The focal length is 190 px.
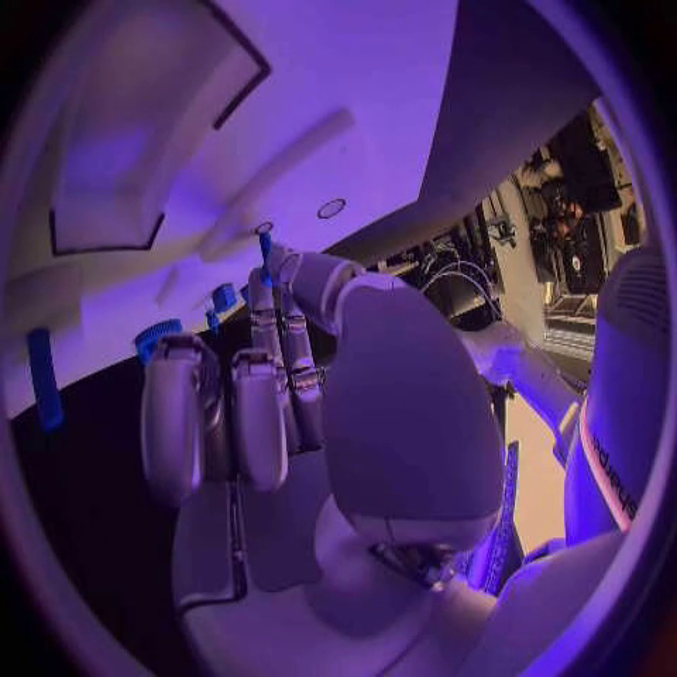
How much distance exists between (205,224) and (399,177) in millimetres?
144

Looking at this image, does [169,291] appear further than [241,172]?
Yes

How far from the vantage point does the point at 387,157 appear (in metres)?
0.10

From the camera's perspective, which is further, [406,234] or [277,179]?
[406,234]

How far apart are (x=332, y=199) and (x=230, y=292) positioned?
0.11m

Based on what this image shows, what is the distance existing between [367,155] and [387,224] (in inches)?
6.64

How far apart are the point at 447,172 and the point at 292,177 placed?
16.4cm

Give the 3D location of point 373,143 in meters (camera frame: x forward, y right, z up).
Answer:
(0.084, 0.021, 0.087)

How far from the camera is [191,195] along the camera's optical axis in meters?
0.06

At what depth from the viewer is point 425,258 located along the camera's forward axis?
1.26 m

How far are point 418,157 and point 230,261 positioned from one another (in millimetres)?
156

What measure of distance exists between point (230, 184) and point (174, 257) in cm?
5.5

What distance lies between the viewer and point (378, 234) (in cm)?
27.6

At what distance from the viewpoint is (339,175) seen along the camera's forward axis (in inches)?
3.94

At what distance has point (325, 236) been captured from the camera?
0.19m

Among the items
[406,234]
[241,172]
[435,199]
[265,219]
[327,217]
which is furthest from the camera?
[406,234]

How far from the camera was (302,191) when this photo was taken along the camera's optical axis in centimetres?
9.6

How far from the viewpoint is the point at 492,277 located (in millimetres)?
483

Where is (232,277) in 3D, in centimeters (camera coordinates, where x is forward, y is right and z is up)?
(15.6, -9.4, 4.4)

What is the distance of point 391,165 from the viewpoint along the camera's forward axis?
11.1 centimetres

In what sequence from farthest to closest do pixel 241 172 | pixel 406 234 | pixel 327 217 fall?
pixel 406 234 > pixel 327 217 > pixel 241 172

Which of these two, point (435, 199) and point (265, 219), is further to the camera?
point (435, 199)

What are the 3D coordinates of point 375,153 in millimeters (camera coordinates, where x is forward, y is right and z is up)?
(93, 25, 90)
